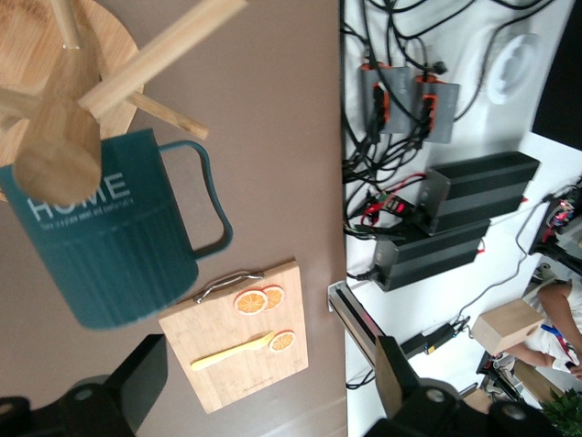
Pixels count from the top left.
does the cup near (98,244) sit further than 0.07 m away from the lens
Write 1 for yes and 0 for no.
1
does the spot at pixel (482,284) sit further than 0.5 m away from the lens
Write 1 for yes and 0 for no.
1
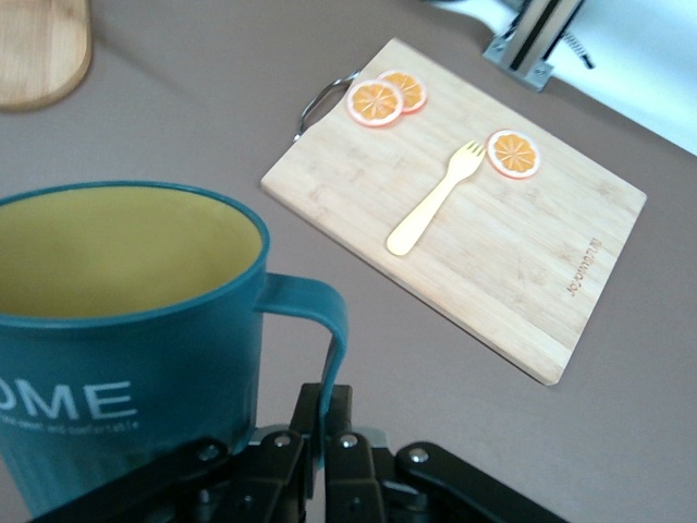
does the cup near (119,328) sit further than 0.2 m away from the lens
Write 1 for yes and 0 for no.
0
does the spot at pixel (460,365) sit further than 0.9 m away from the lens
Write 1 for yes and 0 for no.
0
